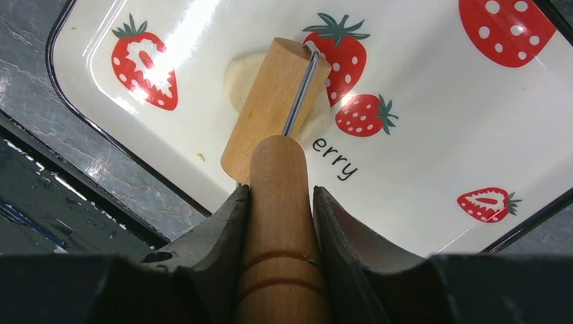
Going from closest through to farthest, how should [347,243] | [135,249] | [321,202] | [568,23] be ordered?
[347,243] → [321,202] → [568,23] → [135,249]

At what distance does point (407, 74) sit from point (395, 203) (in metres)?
0.102

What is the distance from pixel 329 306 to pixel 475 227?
223 mm

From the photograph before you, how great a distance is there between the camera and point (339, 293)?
0.089 meters

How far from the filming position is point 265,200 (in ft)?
0.416

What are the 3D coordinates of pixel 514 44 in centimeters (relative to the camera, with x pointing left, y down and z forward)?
(-15.1, -7.8, 21.6)

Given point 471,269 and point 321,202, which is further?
point 321,202

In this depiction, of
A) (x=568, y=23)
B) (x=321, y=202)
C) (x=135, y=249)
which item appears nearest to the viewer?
(x=321, y=202)

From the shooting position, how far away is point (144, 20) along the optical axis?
9.06 inches

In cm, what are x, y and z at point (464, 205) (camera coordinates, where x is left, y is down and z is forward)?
(-14.1, 3.5, 26.3)

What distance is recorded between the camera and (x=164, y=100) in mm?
251

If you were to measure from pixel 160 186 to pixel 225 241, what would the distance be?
21.7cm

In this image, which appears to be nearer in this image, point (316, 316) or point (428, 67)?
point (316, 316)

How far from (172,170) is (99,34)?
4.42 inches

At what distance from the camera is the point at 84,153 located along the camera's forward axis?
27.9 cm

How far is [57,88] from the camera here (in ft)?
0.789

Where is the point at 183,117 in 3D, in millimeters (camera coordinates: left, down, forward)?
(79, -34, 255)

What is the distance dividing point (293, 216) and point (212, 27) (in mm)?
166

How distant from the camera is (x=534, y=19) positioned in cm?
20.5

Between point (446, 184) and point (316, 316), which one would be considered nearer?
point (316, 316)

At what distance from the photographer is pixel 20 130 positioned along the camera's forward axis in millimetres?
276

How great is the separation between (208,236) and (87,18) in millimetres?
218

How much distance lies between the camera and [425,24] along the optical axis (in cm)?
21.6
